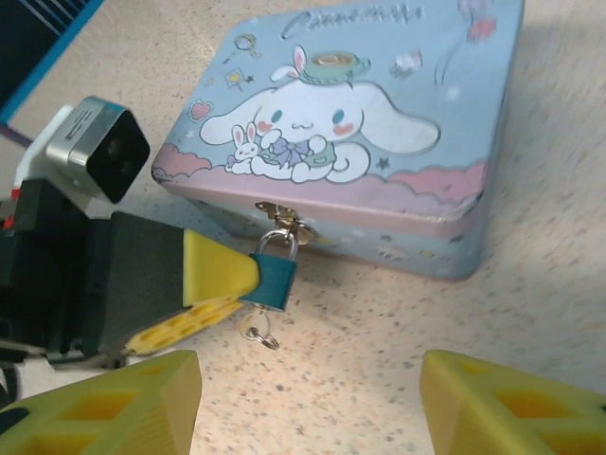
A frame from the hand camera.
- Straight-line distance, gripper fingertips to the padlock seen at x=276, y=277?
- Roughly 0.09 metres
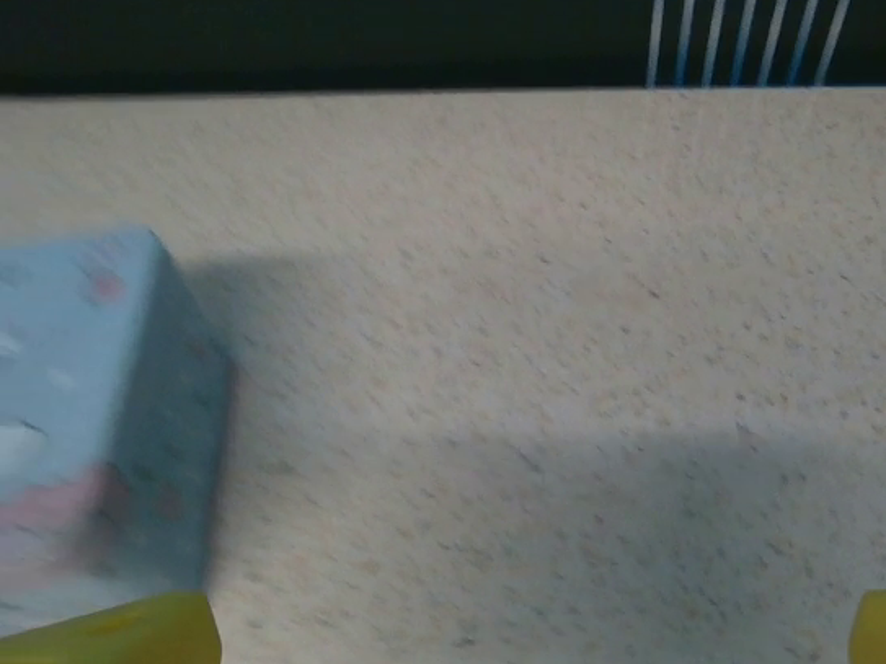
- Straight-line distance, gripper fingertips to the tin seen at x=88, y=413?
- Roughly 0.16 metres
